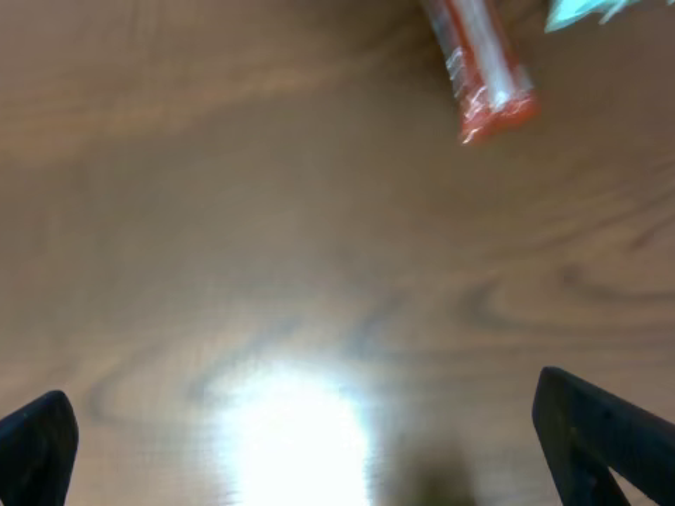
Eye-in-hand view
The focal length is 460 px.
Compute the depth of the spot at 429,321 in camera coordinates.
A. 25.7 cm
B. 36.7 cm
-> B
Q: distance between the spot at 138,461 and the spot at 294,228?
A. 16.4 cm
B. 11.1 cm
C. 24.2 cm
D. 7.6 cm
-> C
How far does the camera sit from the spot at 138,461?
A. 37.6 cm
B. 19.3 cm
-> A
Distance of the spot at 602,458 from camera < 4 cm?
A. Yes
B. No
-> B
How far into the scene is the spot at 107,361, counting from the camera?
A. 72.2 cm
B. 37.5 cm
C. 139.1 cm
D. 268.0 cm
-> B
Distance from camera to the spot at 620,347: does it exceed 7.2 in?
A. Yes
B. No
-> A
